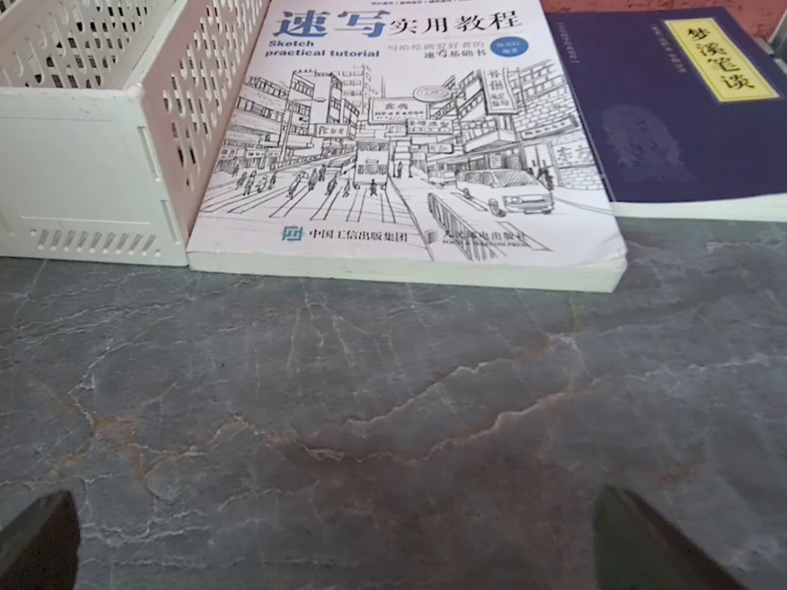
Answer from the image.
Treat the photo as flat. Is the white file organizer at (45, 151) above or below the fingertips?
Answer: above
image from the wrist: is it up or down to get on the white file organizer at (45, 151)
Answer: up
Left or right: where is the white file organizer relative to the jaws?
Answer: left
